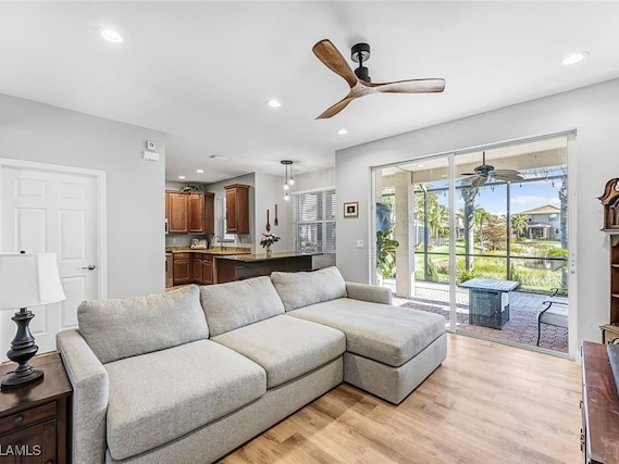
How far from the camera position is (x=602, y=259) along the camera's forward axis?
2.83 metres

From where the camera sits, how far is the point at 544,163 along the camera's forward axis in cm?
335

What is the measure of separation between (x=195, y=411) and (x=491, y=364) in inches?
109

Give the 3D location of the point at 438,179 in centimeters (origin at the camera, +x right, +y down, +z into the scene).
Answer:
(180, -73, 418)

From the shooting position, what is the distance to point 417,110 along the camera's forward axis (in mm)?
3502

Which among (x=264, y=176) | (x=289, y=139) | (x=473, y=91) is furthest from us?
(x=264, y=176)

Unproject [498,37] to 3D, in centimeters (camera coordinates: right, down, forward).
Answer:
(137, -141, 217)

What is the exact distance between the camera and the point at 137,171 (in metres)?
3.97

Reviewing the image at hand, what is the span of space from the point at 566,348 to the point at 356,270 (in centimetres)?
272

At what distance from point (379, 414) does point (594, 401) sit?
55.1 inches

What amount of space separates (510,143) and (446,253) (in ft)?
4.97

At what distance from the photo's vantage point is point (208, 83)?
2.86 metres

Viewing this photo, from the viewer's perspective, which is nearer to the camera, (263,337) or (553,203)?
(263,337)

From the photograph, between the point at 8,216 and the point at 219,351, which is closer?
the point at 219,351

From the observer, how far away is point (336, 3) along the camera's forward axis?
1.86 m

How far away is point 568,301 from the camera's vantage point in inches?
122

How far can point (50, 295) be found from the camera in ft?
5.15

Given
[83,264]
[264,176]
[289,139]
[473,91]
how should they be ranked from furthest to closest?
[264,176] > [289,139] > [83,264] > [473,91]

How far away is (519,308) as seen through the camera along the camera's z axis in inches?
146

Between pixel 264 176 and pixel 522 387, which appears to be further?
pixel 264 176

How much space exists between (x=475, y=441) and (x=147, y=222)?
13.5 feet

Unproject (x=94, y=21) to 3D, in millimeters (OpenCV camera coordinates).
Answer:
(-1420, -1394, 2032)

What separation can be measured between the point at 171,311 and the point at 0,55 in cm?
242
